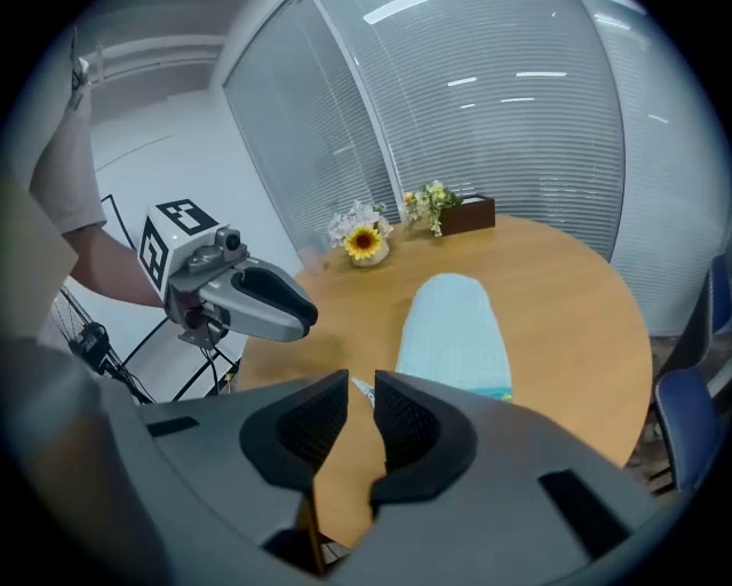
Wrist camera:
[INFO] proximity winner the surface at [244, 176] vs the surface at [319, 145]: the surface at [319, 145]
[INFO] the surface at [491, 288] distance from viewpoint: 29 cm
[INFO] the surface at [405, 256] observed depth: 51 cm
